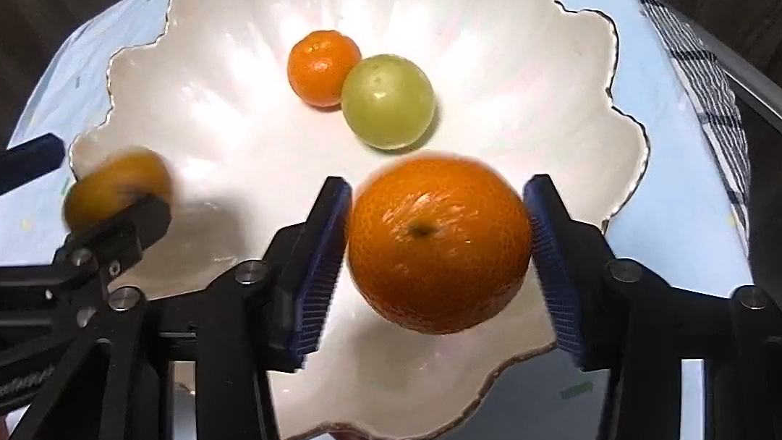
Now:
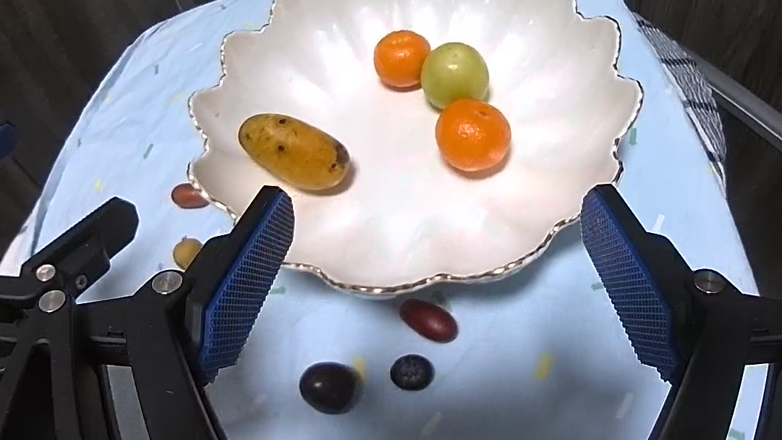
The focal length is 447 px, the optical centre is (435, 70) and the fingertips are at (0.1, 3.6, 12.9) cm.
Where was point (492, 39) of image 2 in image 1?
[443, 36]
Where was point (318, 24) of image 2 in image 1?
[227, 25]
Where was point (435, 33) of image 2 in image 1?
[369, 31]
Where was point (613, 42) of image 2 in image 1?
[606, 52]
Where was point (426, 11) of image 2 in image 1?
[358, 1]
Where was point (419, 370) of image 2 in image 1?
out of view
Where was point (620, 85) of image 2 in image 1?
[616, 123]
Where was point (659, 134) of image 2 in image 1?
[670, 169]
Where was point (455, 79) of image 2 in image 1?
[382, 109]
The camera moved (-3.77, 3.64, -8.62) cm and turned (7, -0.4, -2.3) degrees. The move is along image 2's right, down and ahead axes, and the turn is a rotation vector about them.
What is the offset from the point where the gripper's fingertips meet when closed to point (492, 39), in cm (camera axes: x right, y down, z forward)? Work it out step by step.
In image 1: (443, 36)
Lens distortion: small
With the camera's turn undone = (443, 36) rotated by (-7, 0.4, 2.3) degrees = (446, 91)
Parallax in y = 91 - 39 = 52 px
Pixels from centre = 91 - 70 = 21 px
Depth = (focal length * move down - pixels from centre * move ahead) / parallax = (447 * 3.64 - 21 * (-8.62)) / 52 = (1627.08 - (-181.02)) / 52 = 1808.1 / 52 = 34.8 cm
Right of the camera = (x - centre x) * depth / focal length = (492 - 435) * 34.8 / 447 = 4.4 cm
Down from the camera = (y - centre y) * depth / focal length = (39 - 70) * 34.8 / 447 = -2.4 cm
Offset = (right, down, depth) - fingertips = (4.4, -2.4, 34.8) - (0.1, 3.6, 12.9) = (4.3, -6.0, 21.9) cm
Between the fingers? no
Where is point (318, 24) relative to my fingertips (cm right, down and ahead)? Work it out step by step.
In image 1: (227, 25)
Lens distortion: too large to triangulate
Estimated depth: about 36.0 cm
Right of the camera: about -9.7 cm
Down from the camera: about -3.8 cm
Offset = (right, down, depth) - fingertips = (-9.7, -3.8, 36.0) - (0.1, 3.6, 12.9) = (-9.8, -7.4, 23.1) cm
Between the fingers? no
